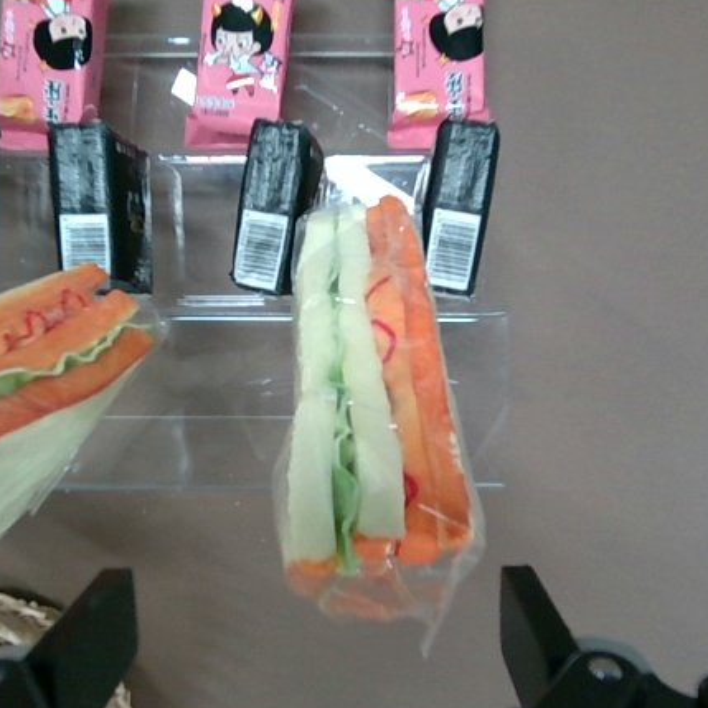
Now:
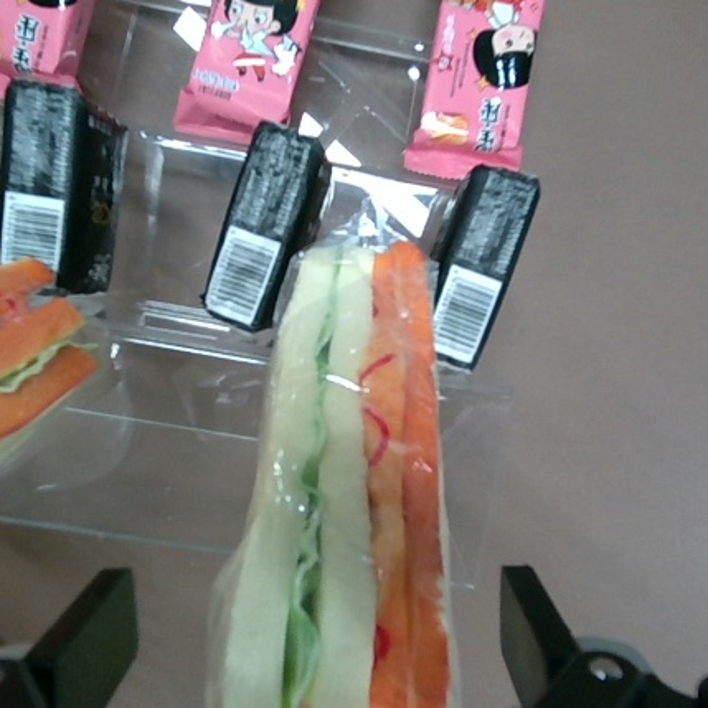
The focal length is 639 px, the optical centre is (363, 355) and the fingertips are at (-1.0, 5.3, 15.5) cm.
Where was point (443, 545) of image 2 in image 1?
[451, 411]
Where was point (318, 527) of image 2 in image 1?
[347, 409]
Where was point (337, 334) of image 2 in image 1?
[342, 270]
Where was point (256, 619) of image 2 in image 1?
[307, 477]
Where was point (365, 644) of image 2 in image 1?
[397, 486]
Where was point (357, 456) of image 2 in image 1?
[371, 355]
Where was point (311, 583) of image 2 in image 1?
[348, 450]
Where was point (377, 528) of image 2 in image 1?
[395, 406]
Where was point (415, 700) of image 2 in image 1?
[443, 523]
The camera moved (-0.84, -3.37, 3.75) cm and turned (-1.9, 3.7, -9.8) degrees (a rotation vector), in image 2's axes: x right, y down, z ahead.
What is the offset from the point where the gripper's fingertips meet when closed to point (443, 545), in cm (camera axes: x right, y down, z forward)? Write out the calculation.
Same point in image 1: (451, 411)
Lens distortion: small
With the camera's turn undone = (451, 411) rotated by (1.9, -3.7, 9.8) degrees = (400, 400)
Shift in y = 400 - 545 = -145 px
Pixels from centre = 400 - 355 = 45 px
Depth = (focal length · move down - pixels from centre · move ahead) / shift = (639 · (-3.37) - 45 · 3.75) / (-145) = (-2153.43 - 168.75) / (-145) = -2322.18 / (-145) = 16.0 cm
Right of the camera = (x - centre x) · depth / focal length = (443 - 363) · 16.0 / 639 = 2.0 cm
Down from the camera = (y - centre y) · depth / focal length = (545 - 355) · 16.0 / 639 = 4.8 cm
From the fingertips = (right, down, depth) - fingertips = (2.0, 4.8, 16.0) - (-1.0, 5.3, 15.5) = (3.0, -0.5, 0.5) cm
Would the fingertips close on that exact spot? maybe
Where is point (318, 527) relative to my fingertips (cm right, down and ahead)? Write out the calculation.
Same point in image 1: (347, 409)
Lens distortion: small
With the camera's turn undone = (347, 409) rotated by (1.9, -3.7, 9.8) degrees = (299, 381)
Shift in y = 381 - 527 = -146 px
Pixels from centre = 381 - 355 = 26 px
Depth = (focal length · move down - pixels from centre · move ahead) / shift = (639 · (-3.37) - 26 · 3.75) / (-146) = (-2153.43 - 97.5) / (-146) = -2250.93 / (-146) = 15.4 cm
Right of the camera = (x - centre x) · depth / focal length = (318 - 363) · 15.4 / 639 = -1.1 cm
Down from the camera = (y - centre y) · depth / focal length = (527 - 355) · 15.4 / 639 = 4.1 cm
From the fingertips = (right, down, depth) - fingertips = (-1.1, 4.1, 15.4) - (-1.0, 5.3, 15.5) = (-0.1, -1.2, -0.1) cm
Would the fingertips close on that exact spot? maybe
